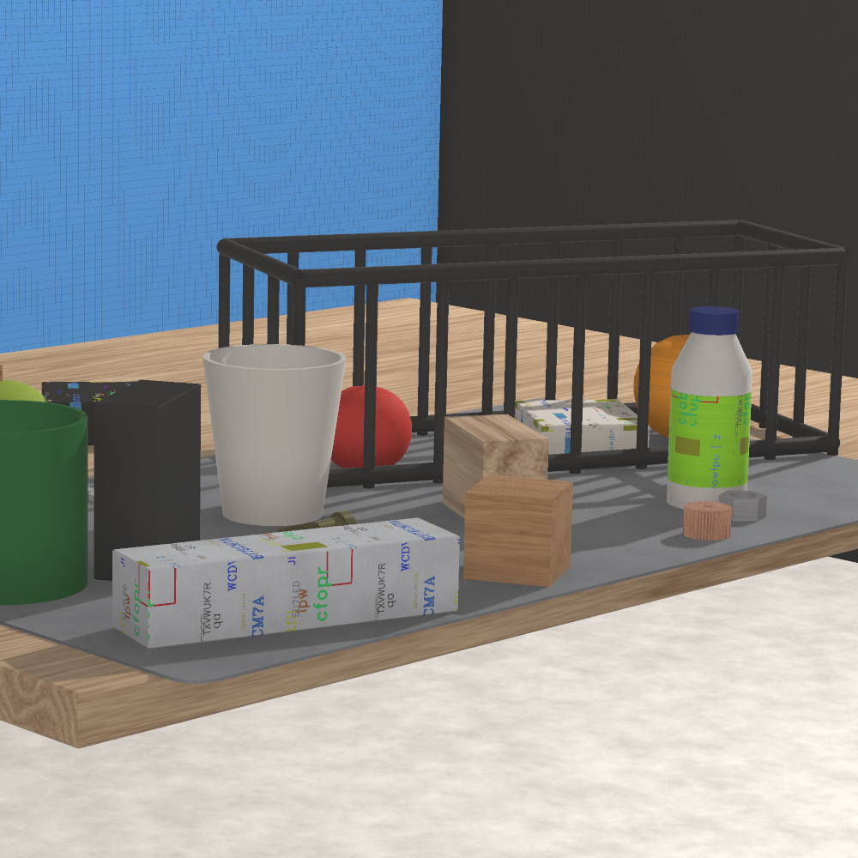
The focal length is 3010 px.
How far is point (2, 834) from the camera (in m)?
3.50
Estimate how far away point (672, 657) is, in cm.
430.3
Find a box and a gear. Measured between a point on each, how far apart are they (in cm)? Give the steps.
Box: at (283, 582), depth ≈ 155.0 cm
Gear: at (707, 521), depth ≈ 177.4 cm
Offset across the image ≈ 24.1 cm
Depth offset = 177.4 - 155.0 = 22.4 cm
Straight-line distance = √(offset across the image² + depth offset²) = √(24.1² + 22.4²) = 32.9 cm
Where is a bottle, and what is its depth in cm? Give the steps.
Location: (709, 410)
Opposite edges: (706, 500), (714, 307)
Size in the image = √((714 - 706)² + (500 - 307)²) = 193 px
Actual size ≈ 11.9 cm
Depth = focal length × actual size / size in the image = 3010 × 11.9 / 193 = 185.6 cm
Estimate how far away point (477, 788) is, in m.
3.70
